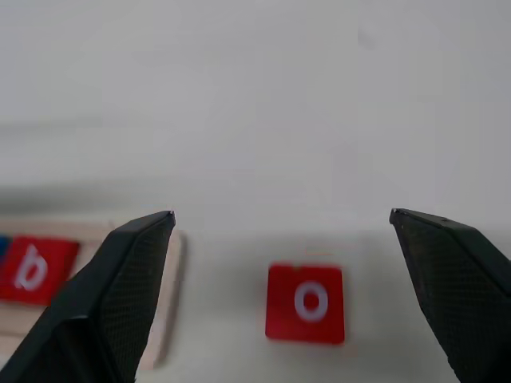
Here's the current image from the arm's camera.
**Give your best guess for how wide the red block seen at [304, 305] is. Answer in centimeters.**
3.3 cm

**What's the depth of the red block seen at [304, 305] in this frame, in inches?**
5.4 in

